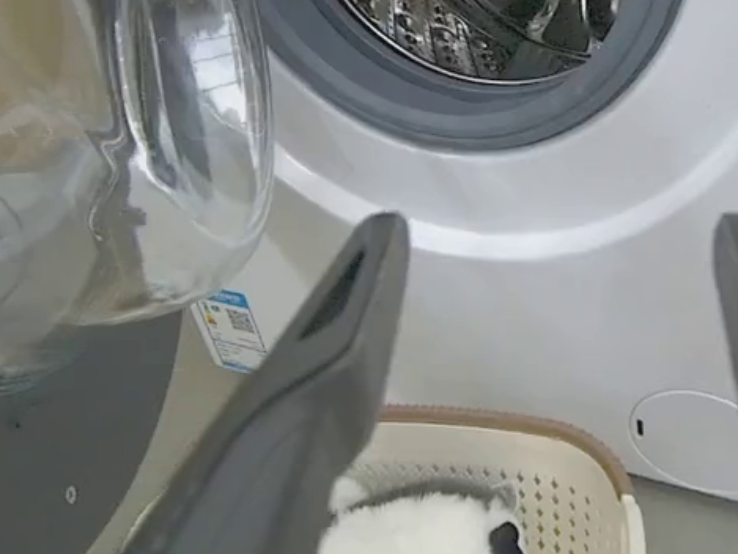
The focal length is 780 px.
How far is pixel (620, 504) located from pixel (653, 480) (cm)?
20.3 centimeters.
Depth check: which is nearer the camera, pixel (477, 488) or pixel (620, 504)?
Pixel (620, 504).
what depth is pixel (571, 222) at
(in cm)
51.5 centimeters.
